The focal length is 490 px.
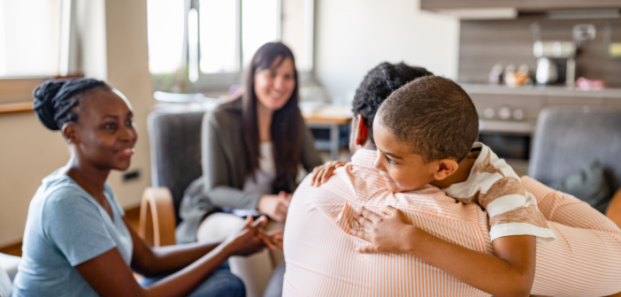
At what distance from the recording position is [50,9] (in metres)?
2.99

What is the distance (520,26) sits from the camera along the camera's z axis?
4504mm

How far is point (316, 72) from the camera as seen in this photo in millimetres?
5691

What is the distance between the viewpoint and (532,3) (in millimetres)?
3941

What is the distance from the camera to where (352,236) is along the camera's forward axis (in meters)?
0.80

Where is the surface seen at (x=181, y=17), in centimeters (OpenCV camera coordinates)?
(-103, -105, 390)

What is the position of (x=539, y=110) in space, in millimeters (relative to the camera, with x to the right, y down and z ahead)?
(1841, -310, 3922)

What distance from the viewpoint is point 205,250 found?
1.45 meters

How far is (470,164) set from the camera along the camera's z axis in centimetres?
86

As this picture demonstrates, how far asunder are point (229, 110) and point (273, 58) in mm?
270

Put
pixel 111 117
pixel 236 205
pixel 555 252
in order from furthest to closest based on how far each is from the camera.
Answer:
pixel 236 205 → pixel 111 117 → pixel 555 252

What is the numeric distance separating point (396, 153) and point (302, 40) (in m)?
4.98

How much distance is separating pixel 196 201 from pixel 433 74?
1.23 m

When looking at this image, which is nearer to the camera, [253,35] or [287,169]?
[287,169]

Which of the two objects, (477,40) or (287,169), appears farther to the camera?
(477,40)

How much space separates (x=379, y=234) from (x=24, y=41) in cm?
285

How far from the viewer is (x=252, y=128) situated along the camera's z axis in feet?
6.27

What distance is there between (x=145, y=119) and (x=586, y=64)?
12.3ft

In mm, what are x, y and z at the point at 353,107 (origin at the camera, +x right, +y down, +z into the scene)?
(88, -85, 1005)

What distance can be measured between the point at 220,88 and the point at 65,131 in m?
3.32

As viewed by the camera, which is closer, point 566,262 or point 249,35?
point 566,262

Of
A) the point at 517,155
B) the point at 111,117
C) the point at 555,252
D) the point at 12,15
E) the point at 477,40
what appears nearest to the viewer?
the point at 555,252

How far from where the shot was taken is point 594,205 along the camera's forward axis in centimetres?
203
